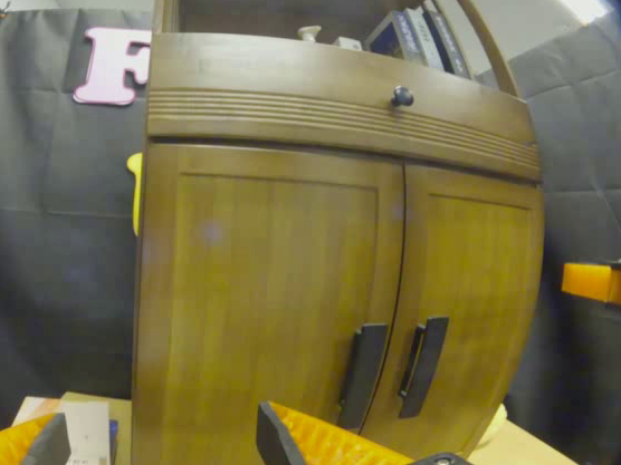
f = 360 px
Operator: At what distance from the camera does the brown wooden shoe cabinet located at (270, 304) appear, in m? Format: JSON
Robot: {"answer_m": 0.111}
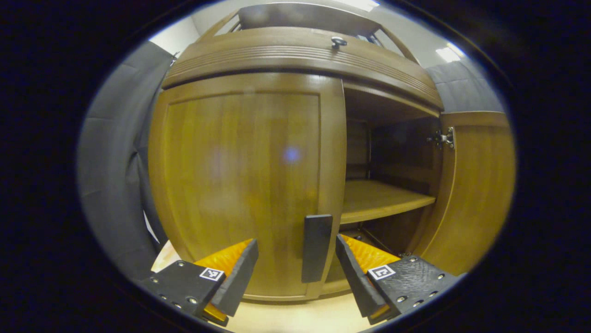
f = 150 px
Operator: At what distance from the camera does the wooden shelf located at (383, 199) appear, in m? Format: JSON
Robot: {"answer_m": 0.280}
